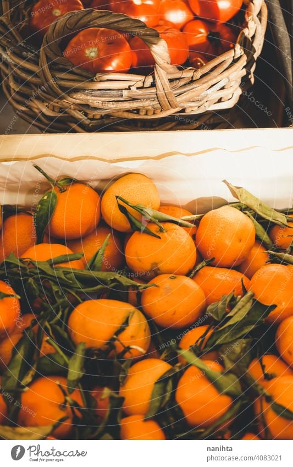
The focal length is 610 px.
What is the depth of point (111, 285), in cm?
55.6
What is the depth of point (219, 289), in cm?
57.4
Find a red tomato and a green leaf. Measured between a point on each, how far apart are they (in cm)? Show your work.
Red tomato: pixel (99, 51), depth ≈ 73.6 cm
Green leaf: pixel (239, 322), depth ≈ 53.3 cm
Offset across the image ≈ 32.9 cm
Depth offset = 73.6 − 53.3 = 20.3 cm
Distance = √(offset across the image² + depth offset²) = √(32.9² + 20.3²) = 38.7 cm
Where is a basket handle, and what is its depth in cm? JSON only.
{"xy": [110, 22], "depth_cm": 59.4}
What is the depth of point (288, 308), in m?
0.551
